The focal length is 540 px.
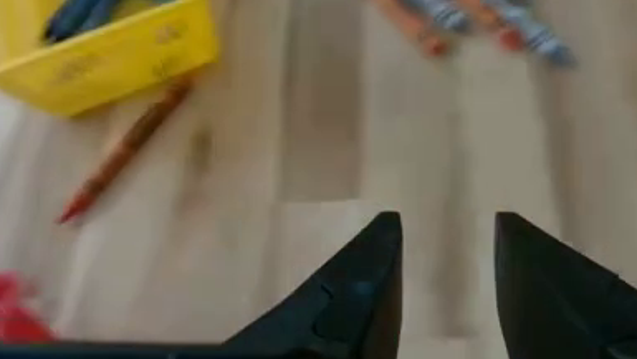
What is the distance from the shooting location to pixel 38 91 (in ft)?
0.896

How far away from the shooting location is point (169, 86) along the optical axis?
11.81 inches

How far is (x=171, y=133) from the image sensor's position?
0.950 ft

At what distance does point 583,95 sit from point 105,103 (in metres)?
0.252

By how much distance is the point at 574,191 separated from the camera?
23.4cm

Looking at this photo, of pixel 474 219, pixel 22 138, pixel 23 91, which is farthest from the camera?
pixel 22 138

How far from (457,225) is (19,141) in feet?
0.755

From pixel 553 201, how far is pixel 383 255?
180mm

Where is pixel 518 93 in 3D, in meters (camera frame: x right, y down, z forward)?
(0.103, -0.044, 0.262)

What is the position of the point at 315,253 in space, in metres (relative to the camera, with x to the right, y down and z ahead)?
(-0.001, 0.033, 0.245)

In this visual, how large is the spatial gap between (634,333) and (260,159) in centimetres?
22.7

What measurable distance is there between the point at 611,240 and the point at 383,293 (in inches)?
7.51

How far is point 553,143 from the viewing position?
246mm

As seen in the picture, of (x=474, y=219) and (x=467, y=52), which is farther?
(x=467, y=52)

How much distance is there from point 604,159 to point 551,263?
192 mm

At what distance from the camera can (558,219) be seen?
23.0 cm

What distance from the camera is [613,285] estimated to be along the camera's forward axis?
0.068 m

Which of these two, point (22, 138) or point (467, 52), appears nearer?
point (467, 52)

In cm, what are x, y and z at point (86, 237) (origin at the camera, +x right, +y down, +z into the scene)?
(-10.6, 2.6, 27.1)

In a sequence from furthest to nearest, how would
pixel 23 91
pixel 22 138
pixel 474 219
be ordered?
1. pixel 22 138
2. pixel 23 91
3. pixel 474 219

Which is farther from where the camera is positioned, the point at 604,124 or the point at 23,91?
the point at 23,91

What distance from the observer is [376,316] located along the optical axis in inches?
2.63

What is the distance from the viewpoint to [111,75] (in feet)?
0.923
